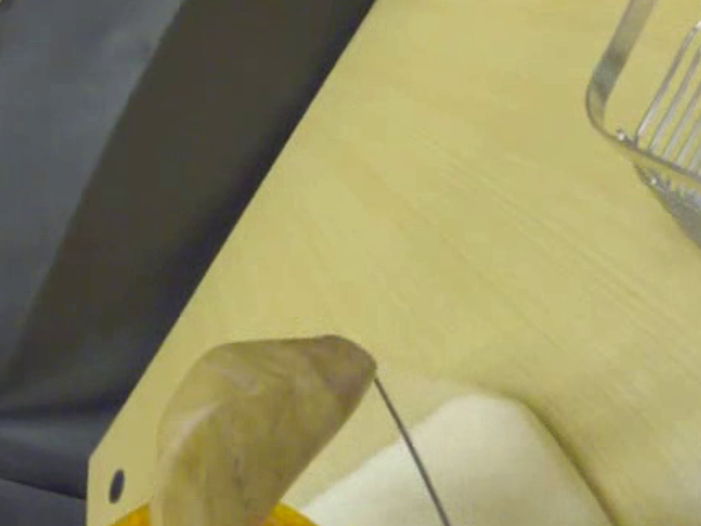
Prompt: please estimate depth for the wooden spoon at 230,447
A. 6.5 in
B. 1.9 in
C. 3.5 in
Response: C. 3.5 in

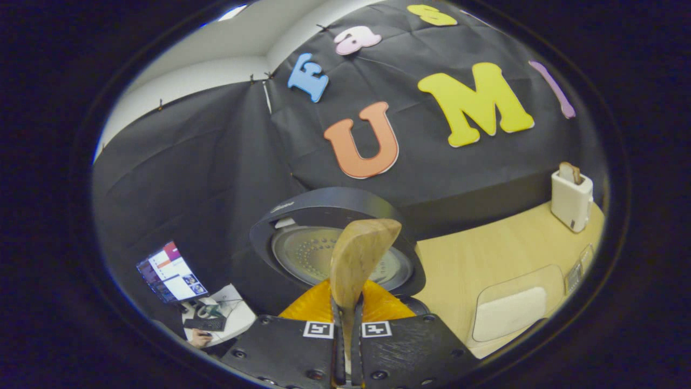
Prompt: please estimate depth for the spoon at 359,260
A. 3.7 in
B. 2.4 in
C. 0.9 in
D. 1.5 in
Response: A. 3.7 in

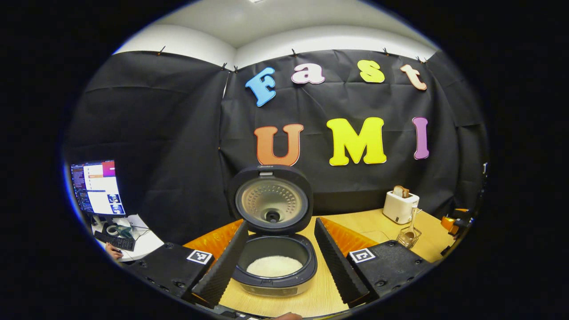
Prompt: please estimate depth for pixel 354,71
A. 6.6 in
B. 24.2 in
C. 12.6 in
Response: B. 24.2 in

